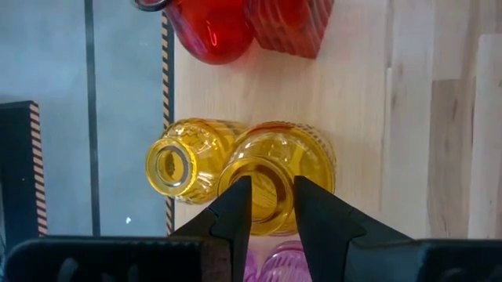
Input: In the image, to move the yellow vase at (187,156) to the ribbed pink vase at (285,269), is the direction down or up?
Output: down
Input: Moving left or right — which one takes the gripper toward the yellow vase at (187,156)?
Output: left
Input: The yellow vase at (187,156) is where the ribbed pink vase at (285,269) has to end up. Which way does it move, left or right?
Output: left
